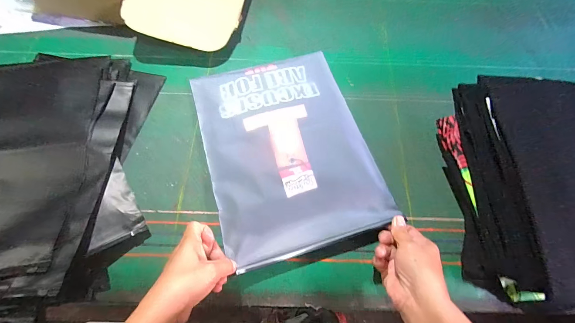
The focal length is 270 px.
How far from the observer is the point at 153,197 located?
0.405 m

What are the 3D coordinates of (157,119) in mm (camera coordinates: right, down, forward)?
(-227, -73, 466)

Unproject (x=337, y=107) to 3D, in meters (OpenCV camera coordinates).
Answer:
(0.087, -0.094, 0.463)

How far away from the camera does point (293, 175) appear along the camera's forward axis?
1.329 feet

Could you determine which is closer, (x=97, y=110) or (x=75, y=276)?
(x=75, y=276)

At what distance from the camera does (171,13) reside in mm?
510

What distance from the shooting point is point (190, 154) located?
0.440 metres

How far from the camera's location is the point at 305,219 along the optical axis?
1.276 ft

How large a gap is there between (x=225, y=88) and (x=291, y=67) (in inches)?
5.01

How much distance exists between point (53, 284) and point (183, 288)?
0.528 ft

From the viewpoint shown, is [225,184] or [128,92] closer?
[225,184]

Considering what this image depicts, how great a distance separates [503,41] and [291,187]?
0.588 m

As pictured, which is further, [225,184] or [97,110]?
[97,110]

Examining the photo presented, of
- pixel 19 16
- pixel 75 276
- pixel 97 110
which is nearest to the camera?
pixel 75 276

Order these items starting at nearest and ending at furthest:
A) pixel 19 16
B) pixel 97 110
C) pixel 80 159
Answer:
pixel 80 159 → pixel 97 110 → pixel 19 16

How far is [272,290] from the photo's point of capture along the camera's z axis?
0.368 metres

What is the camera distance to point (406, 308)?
0.298 meters

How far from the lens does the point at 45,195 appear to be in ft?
1.211

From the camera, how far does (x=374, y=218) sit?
0.378 meters

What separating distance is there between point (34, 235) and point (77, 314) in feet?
0.369

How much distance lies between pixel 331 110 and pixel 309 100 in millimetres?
43

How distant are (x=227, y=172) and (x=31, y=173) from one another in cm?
27.8

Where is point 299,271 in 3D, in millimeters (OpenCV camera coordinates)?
(18, 155, 377)
